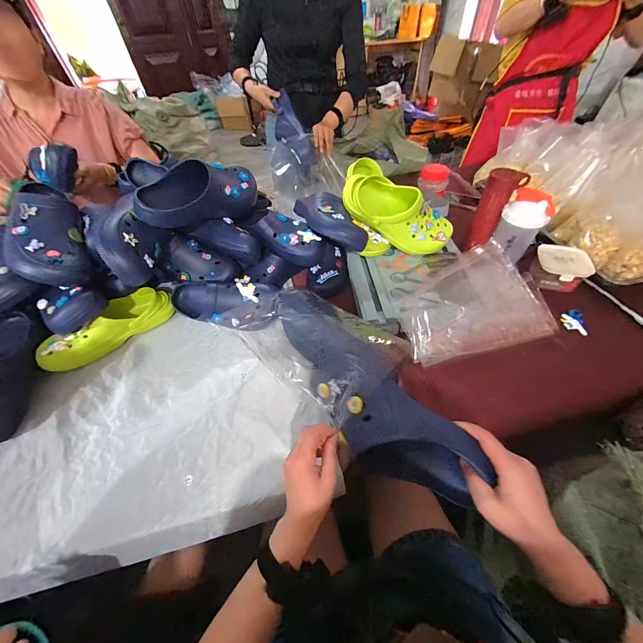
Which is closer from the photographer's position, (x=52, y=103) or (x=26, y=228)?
(x=26, y=228)

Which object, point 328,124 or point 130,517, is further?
point 328,124

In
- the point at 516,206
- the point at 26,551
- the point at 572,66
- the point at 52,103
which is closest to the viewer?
the point at 26,551

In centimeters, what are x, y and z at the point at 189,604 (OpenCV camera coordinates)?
(-25.7, 55.3, 53.6)

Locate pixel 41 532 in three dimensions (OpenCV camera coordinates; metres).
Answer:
(-0.442, 0.332, 0.433)

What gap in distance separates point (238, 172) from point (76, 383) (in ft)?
2.083

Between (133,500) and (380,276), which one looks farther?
(380,276)

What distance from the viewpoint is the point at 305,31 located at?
1.001 metres

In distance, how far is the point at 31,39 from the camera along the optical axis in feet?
2.559

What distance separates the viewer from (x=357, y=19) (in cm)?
98.5

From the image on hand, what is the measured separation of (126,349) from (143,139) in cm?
84.4

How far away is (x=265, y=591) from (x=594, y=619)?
1.136 ft

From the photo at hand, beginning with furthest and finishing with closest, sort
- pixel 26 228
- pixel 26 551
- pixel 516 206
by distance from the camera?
pixel 516 206 → pixel 26 228 → pixel 26 551

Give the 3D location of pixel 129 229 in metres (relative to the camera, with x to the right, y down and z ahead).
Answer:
(-0.397, -0.190, 0.568)

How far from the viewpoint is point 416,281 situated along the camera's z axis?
0.666 m

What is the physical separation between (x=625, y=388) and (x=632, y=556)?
0.364 meters

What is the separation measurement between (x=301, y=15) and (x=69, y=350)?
1303mm

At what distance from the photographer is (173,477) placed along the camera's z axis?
0.474 metres

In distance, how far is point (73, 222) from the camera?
23.28 inches

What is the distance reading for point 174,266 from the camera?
706 mm

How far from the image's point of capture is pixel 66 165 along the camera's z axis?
735 millimetres

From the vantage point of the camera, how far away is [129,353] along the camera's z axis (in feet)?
2.139

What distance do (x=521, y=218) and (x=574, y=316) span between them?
0.262m
